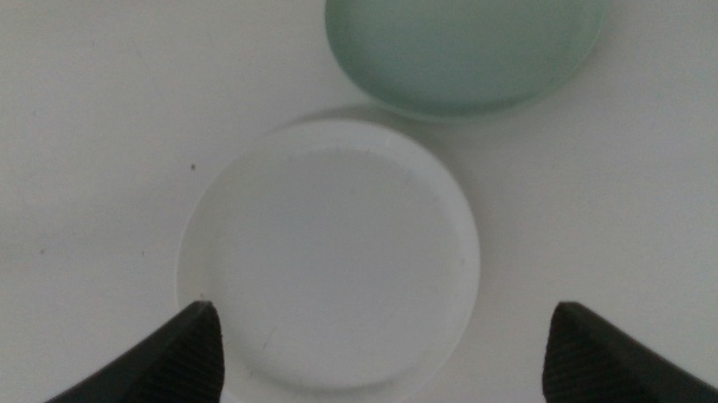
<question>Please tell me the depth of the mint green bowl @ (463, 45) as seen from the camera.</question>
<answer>0.362 metres.</answer>
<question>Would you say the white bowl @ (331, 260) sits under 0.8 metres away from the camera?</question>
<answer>Yes.</answer>
